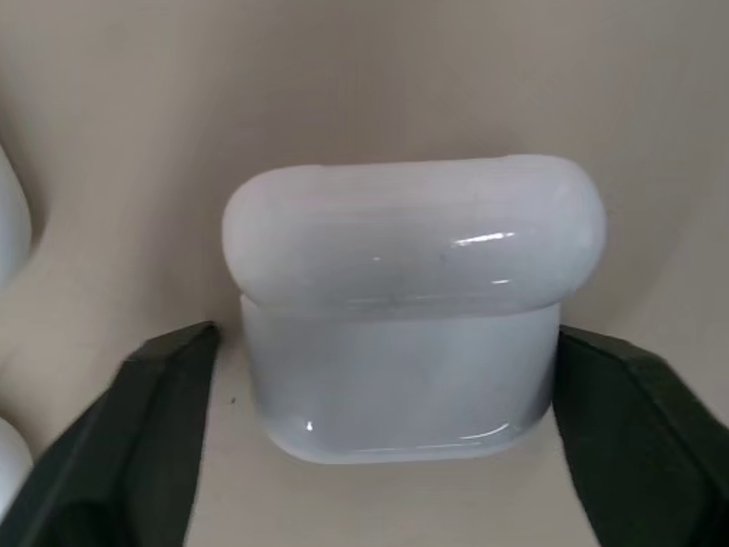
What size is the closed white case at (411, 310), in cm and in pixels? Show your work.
Real size ≈ 4.6 cm
Edges: (242, 319), (560, 303)
Size in the image = √((560 − 242)² + (319 − 303)²) = 318 px
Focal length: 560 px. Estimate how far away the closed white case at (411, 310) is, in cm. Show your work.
Depth = focal length × real size / size in the image = 560 × 4.6 / 318 = 8.1 cm
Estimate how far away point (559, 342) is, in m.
0.092
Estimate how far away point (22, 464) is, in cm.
9.9
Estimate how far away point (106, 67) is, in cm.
8.4
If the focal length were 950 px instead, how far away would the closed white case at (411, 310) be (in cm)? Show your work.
Depth = focal length × real size / size in the image = 950 × 4.6 / 318 = 13.7 cm
